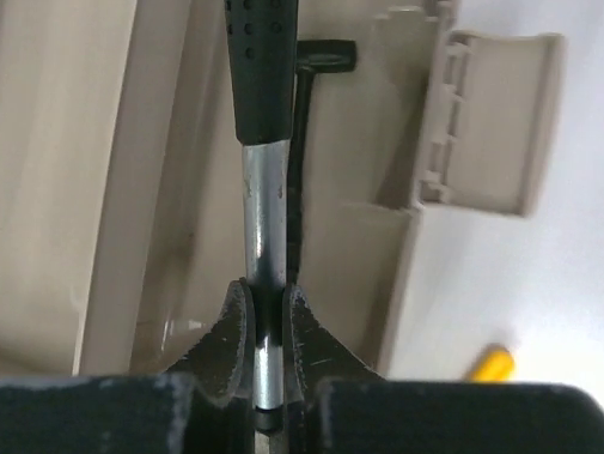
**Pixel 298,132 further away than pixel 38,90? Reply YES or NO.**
YES

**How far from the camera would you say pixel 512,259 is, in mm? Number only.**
312

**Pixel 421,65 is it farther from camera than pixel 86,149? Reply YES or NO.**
YES

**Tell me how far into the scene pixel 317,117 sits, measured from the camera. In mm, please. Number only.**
360

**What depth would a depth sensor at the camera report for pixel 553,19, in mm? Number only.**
315

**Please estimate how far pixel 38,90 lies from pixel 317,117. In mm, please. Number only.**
193

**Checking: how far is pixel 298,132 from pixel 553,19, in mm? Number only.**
182

